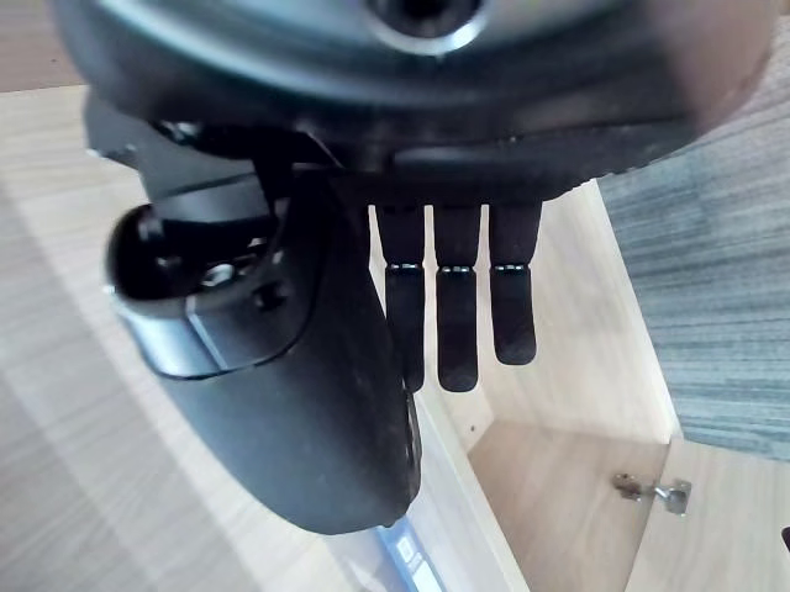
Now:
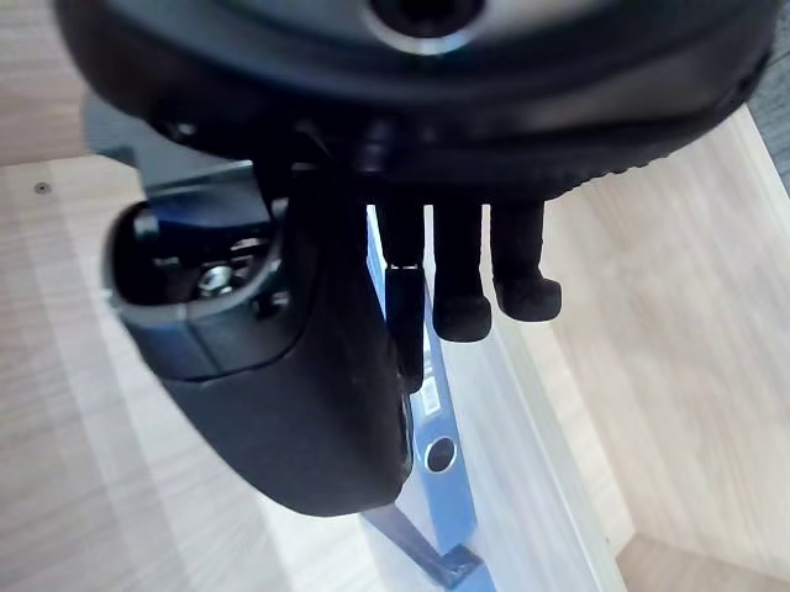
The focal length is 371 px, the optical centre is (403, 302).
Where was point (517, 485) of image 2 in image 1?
hidden
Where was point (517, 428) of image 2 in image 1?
hidden
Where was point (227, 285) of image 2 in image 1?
on the gripper
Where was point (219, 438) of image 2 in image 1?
on the gripper
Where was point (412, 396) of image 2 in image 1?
hidden
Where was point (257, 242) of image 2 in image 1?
on the gripper
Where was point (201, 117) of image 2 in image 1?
on the gripper
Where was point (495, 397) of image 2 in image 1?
hidden
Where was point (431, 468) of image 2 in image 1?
hidden
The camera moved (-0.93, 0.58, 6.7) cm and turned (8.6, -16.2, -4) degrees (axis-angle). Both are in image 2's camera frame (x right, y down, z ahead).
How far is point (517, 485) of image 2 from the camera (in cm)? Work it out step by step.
Same point in image 1: hidden, so can't triangulate
Depth by eye ≈ 23.7 cm
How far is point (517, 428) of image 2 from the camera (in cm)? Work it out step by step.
Same point in image 1: hidden, so can't triangulate
Depth by eye ≈ 21.9 cm
